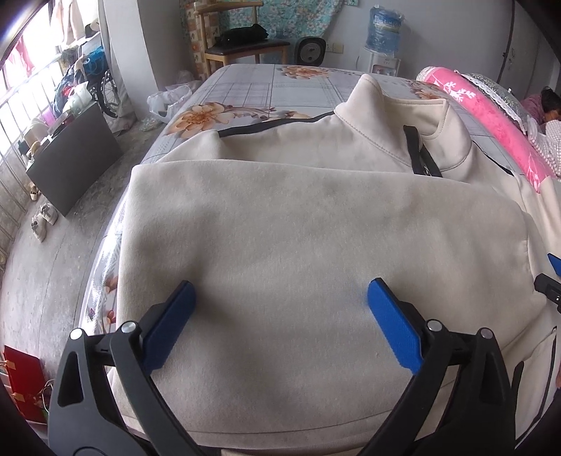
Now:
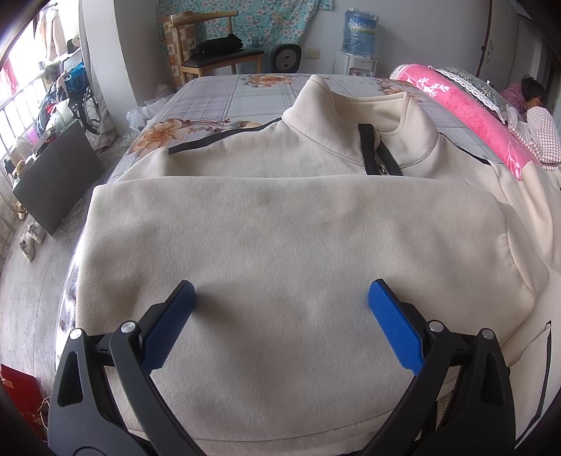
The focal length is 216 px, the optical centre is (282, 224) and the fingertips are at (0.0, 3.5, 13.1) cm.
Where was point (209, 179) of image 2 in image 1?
[273, 166]
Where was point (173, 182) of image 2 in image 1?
[232, 166]
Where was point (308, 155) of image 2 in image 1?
[362, 151]
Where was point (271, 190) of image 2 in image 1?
[336, 181]
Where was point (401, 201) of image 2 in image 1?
[447, 201]
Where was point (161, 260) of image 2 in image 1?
[224, 249]
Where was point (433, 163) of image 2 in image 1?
[467, 169]
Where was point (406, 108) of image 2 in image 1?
[445, 114]
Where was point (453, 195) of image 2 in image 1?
[488, 199]
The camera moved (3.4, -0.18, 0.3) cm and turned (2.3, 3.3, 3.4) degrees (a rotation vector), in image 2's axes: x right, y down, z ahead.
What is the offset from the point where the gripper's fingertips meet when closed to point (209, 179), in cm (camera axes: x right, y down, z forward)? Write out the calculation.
Match in image 1: (273, 166)
Lens distortion: too large to triangulate
Estimated depth ≈ 14.7 cm
Right of the camera ≈ -5.2 cm
Down from the camera ≈ -3.2 cm
From the fingertips = (right, down, depth) − fingertips = (-5.2, -3.2, 14.7) − (0.0, 3.5, 13.1) = (-5.2, -6.7, 1.6) cm
Would the fingertips close on that exact spot? no
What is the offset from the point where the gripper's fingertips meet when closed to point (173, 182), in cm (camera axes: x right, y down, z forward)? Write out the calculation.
Match in image 1: (232, 166)
Lens distortion: too large to triangulate
Estimated depth ≈ 14.2 cm
Right of the camera ≈ -8.0 cm
Down from the camera ≈ -3.1 cm
From the fingertips = (right, down, depth) − fingertips = (-8.0, -3.1, 14.2) − (0.0, 3.5, 13.1) = (-8.0, -6.6, 1.1) cm
Would the fingertips close on that exact spot? no
